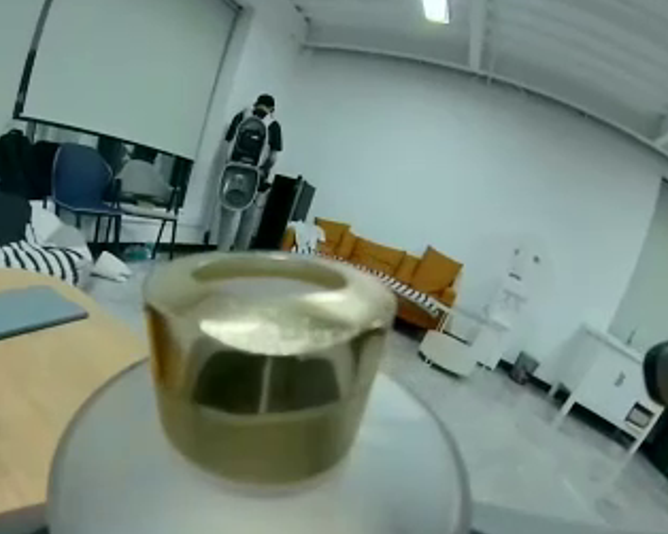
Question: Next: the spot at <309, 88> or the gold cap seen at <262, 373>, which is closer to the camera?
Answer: gold cap seen at <262, 373>

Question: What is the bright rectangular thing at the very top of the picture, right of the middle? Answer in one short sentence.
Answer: It is a ceiling light.

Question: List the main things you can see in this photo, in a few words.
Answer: Gold ring-shaped piece, wooden table, chairs, person, sofa, white cabinet, window blind

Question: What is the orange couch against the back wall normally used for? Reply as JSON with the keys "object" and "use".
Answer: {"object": "orange couch", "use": "sitting or lounging on"}

